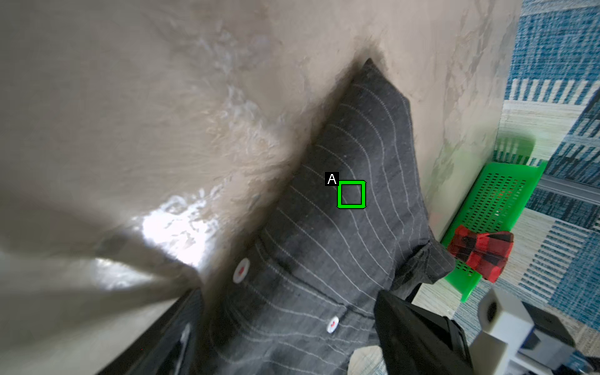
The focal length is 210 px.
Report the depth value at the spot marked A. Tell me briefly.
Depth: 10.4 centimeters.
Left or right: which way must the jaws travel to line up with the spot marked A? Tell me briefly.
From what I can see, right.
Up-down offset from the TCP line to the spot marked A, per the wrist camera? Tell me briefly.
Jog 3.5 centimeters up.
